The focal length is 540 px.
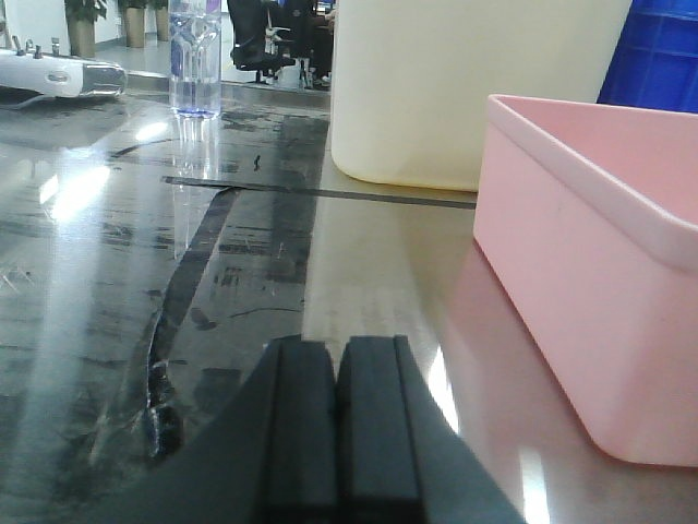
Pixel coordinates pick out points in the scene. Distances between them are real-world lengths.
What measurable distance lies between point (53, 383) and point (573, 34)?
1.405 ft

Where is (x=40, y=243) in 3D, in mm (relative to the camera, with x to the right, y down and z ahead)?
(-180, 3, 325)

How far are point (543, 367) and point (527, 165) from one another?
4.24 inches

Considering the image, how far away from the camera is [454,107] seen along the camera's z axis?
17.93 inches

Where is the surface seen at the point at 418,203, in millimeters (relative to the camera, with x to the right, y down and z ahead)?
(66, -30, 458)

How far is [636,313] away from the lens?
0.643 feet

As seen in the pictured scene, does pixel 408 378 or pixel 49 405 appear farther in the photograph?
pixel 49 405

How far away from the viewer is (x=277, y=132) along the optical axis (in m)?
0.642

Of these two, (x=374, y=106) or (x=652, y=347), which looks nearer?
(x=652, y=347)

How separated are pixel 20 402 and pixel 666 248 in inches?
9.40

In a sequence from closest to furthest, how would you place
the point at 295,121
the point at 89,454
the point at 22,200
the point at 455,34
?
the point at 89,454 → the point at 22,200 → the point at 455,34 → the point at 295,121

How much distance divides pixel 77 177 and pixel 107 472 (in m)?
0.314

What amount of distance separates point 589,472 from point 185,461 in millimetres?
189

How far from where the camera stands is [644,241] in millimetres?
189

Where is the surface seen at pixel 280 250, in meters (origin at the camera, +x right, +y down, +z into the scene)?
(-0.039, 0.007, 0.353)

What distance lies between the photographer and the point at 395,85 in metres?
0.449

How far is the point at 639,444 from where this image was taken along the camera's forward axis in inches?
8.24

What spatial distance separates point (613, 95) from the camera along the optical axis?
513 millimetres

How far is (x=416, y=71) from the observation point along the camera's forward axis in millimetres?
442

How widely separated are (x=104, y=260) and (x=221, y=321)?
9.4cm

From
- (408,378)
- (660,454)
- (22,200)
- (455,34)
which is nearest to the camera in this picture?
(408,378)

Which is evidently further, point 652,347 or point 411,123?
point 411,123

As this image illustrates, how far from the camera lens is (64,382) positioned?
0.219 metres
